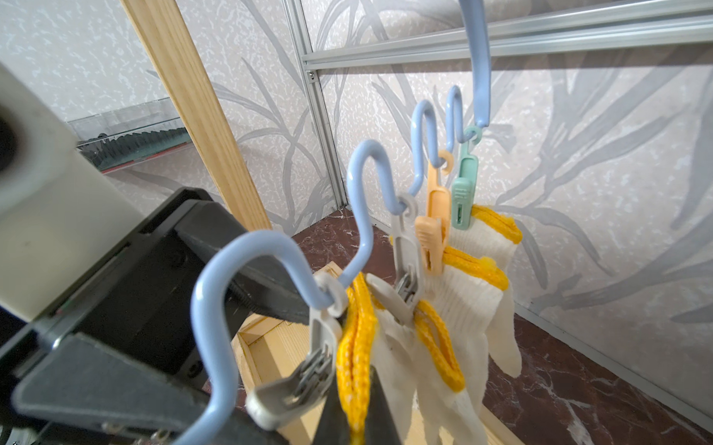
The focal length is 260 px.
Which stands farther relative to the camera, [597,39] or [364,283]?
[597,39]

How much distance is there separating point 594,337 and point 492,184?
264mm

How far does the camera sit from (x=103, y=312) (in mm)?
91

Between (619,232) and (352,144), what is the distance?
1.791ft

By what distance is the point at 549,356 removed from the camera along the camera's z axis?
15.35 inches

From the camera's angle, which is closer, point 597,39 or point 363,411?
point 363,411

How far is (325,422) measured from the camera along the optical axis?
0.068 metres

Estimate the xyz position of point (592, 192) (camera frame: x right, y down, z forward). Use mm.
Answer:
(291, -34, 326)

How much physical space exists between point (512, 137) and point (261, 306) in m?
0.389

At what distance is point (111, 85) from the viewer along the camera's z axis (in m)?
0.493

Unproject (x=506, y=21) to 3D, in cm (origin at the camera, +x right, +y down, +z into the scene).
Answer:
(16.6, -20.9, 29.5)

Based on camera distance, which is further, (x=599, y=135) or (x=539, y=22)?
(x=599, y=135)

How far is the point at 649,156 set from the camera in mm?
273

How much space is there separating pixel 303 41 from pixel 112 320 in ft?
2.301

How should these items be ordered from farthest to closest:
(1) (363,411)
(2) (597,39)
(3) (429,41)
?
(3) (429,41), (2) (597,39), (1) (363,411)

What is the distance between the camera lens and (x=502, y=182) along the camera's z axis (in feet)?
1.357

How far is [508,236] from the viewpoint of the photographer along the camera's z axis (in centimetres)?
15.5

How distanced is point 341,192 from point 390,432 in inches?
31.31

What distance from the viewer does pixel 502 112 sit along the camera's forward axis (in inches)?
14.47

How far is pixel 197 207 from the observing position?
11.7 cm

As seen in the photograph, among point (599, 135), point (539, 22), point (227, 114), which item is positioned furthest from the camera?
point (227, 114)

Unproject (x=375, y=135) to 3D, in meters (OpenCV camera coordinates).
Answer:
(0.043, -0.189, 0.609)

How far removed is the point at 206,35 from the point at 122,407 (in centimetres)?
68.0
